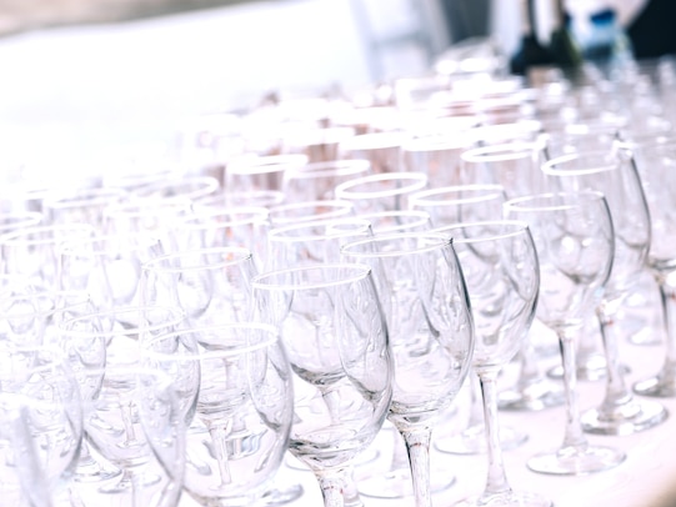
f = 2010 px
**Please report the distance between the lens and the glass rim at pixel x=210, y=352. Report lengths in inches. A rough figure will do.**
40 in

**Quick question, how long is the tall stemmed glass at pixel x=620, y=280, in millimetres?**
185 mm

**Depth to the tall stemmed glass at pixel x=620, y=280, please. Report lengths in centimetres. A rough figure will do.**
132 cm

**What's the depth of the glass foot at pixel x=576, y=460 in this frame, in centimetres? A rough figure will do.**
126 cm

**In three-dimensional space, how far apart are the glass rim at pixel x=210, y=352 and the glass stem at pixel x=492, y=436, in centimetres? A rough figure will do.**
25 cm

